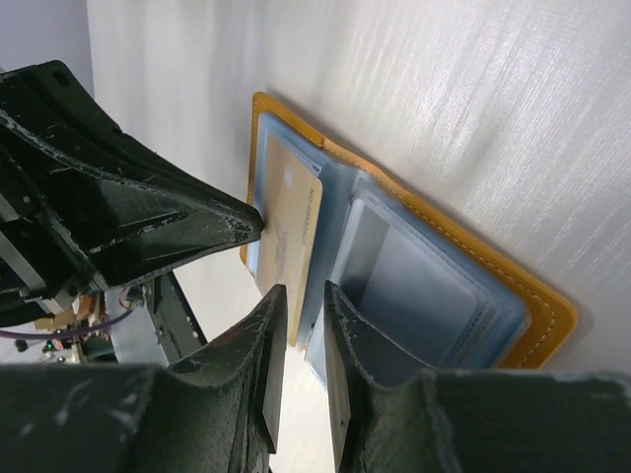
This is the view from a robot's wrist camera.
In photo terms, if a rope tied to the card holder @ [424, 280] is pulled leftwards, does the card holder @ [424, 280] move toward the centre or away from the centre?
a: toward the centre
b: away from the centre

a

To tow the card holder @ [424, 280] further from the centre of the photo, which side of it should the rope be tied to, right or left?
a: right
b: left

a

